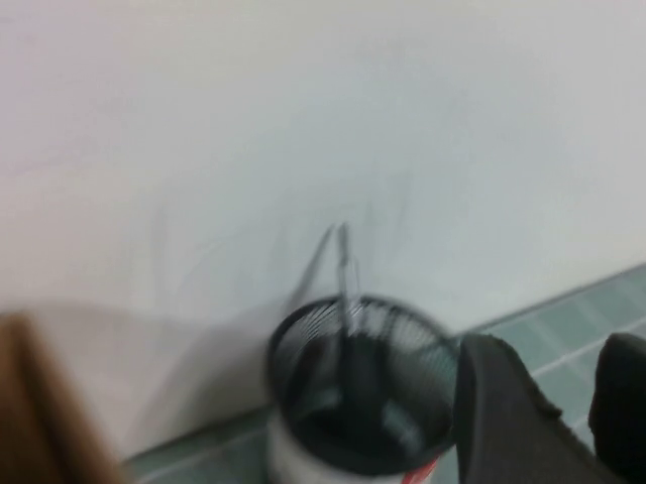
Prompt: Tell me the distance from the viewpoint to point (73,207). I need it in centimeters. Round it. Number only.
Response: 22

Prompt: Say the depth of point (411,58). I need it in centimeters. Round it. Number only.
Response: 24

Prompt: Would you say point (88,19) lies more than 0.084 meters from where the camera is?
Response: yes

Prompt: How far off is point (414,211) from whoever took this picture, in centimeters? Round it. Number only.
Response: 30

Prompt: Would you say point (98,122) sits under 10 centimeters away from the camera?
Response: no

